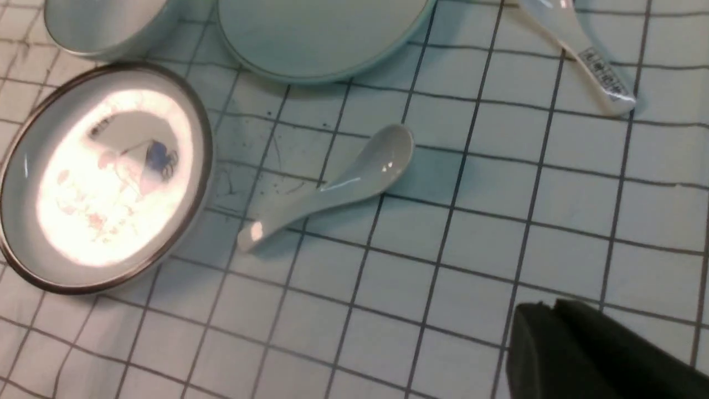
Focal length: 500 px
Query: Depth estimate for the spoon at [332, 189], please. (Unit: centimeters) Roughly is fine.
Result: Looking through the camera, the spoon at [332, 189] is about 35 centimeters away.
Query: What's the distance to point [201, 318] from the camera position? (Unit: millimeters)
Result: The distance between the lens and point [201, 318] is 355 millimeters.
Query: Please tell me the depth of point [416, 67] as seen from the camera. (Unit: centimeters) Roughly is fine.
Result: Point [416, 67] has a depth from the camera of 37 centimeters.
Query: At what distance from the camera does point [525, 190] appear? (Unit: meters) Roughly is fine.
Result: From where the picture was taken, point [525, 190] is about 0.33 meters away.
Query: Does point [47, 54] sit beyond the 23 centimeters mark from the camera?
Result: yes
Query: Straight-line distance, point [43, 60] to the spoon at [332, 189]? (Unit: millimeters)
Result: Going straight from point [43, 60] to the spoon at [332, 189] covers 326 millimeters.
